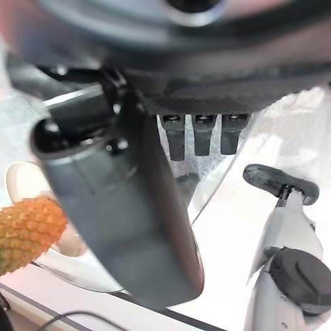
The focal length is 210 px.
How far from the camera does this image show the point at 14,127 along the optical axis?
0.35m

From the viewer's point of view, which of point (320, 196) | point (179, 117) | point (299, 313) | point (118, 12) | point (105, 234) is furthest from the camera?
point (320, 196)

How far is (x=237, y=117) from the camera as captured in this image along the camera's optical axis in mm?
135

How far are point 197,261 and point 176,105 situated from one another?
0.204 feet

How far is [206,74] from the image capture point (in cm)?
4.7

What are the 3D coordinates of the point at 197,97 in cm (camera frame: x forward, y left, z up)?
(6.1, -1.0, 2.0)

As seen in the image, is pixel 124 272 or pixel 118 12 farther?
pixel 124 272

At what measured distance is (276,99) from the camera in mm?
63

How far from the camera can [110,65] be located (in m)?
0.05

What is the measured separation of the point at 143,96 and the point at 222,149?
0.12m

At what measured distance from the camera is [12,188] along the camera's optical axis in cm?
40.7

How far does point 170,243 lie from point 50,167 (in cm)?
4.0

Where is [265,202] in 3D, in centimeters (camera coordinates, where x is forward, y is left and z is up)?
(62.7, -31.8, -11.9)

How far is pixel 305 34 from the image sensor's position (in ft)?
0.13

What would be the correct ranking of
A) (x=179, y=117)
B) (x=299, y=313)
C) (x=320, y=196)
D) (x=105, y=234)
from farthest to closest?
(x=320, y=196) → (x=299, y=313) → (x=179, y=117) → (x=105, y=234)

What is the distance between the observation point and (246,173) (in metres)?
0.62

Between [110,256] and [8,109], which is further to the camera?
[8,109]

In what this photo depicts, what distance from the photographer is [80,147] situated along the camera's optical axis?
0.155 feet

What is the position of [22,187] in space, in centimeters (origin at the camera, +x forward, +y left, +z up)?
(37.6, 24.3, -3.9)

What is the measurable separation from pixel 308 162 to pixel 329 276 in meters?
0.38

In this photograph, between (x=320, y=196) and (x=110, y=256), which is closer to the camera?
(x=110, y=256)

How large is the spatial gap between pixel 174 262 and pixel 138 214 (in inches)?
0.98

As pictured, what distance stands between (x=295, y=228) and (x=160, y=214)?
1.348ft
